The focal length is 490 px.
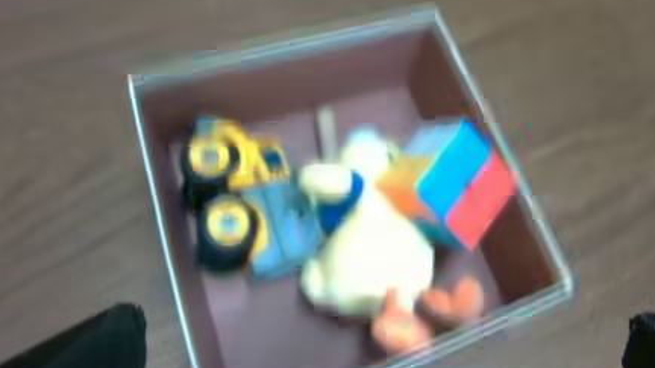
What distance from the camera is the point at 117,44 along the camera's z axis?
0.389 m

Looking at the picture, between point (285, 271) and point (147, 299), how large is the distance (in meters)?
0.092

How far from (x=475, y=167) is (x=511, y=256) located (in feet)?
0.259

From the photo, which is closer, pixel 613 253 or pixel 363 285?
pixel 363 285

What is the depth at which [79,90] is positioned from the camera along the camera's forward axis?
0.375 m

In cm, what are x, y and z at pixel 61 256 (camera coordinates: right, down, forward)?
(-16.7, 4.5, 33.6)

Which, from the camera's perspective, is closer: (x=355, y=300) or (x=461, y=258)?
(x=355, y=300)

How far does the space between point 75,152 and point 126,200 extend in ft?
0.169

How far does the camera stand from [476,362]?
326 mm

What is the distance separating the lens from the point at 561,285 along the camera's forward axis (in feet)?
0.839

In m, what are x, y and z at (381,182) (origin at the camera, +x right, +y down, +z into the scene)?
(0.032, -0.001, 0.289)

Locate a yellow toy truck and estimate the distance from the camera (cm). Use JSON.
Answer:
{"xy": [229, 184], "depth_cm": 29.5}

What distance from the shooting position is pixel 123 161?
1.176ft

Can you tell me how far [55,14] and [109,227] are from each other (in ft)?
0.587

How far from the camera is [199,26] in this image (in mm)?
399

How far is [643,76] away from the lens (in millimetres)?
412

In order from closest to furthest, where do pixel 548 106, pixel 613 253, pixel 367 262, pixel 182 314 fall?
pixel 182 314 < pixel 367 262 < pixel 613 253 < pixel 548 106

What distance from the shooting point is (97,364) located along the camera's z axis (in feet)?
0.285
